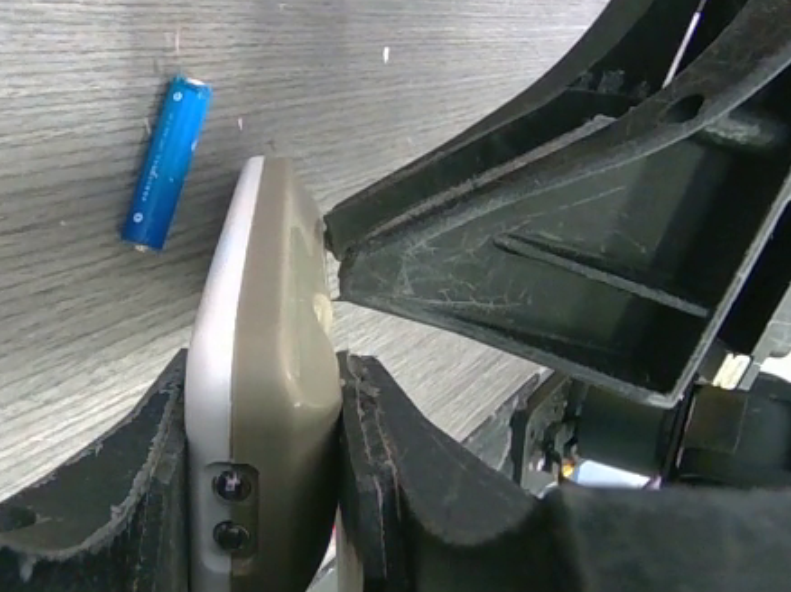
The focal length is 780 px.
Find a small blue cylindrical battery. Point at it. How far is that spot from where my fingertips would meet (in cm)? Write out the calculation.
Where the fingertips would meet: pixel (276, 370), depth ~ 14.9 cm
Small blue cylindrical battery: pixel (183, 111), depth ~ 18.7 cm
Forward = object depth - fingertip depth = 18.7 - 14.9 = 3.8 cm
Right of the fingertips ~ -2.3 cm
Down from the fingertips ~ -5.7 cm
Total distance = sqrt(forward**2 + right**2 + down**2) = sqrt(3.8**2 + (-2.3)**2 + (-5.7)**2) = 7.2 cm
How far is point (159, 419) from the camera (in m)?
0.107
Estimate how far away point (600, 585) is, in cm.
3.7
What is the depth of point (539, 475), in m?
0.484
